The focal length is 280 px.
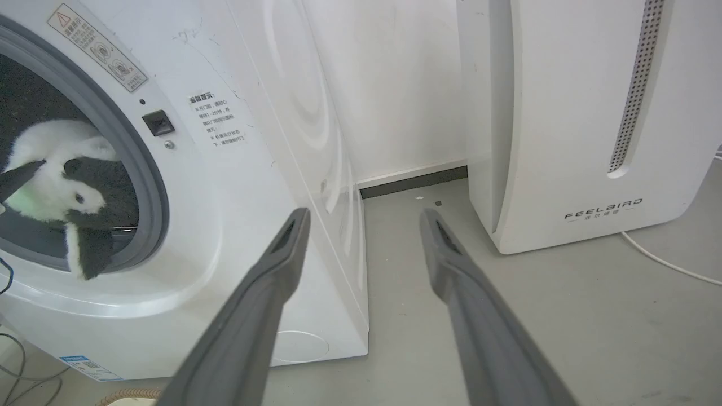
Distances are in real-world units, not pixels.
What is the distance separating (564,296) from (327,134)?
54.2cm

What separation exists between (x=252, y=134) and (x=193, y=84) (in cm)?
5.9

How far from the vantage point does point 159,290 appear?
41.0 cm

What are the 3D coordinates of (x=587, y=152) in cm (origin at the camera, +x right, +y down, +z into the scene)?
(36.2, -7.7, 43.0)

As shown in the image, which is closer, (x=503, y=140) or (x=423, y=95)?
(x=503, y=140)

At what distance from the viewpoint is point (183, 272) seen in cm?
38.4

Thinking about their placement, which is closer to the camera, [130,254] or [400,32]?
[130,254]

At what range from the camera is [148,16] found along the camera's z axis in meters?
0.197

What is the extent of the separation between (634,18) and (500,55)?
154 millimetres

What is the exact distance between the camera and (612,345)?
0.412 meters

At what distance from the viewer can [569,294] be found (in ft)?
1.634

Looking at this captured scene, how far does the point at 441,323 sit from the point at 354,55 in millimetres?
630

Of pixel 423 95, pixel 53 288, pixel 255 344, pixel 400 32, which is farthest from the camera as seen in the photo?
pixel 423 95

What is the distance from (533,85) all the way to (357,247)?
16.97 inches

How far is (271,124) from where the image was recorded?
0.277 meters

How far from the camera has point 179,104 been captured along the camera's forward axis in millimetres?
234

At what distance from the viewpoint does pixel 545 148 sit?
42.8 cm

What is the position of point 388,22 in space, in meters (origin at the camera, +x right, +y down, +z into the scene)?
(0.066, -0.411, 0.632)

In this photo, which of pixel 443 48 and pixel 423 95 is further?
pixel 423 95

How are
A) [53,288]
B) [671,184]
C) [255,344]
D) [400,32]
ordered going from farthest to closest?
[400,32]
[671,184]
[53,288]
[255,344]

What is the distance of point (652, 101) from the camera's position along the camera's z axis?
379 mm

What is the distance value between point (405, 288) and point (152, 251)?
1.538 ft

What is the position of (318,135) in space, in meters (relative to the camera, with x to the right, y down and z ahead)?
(-0.072, -0.115, 0.484)
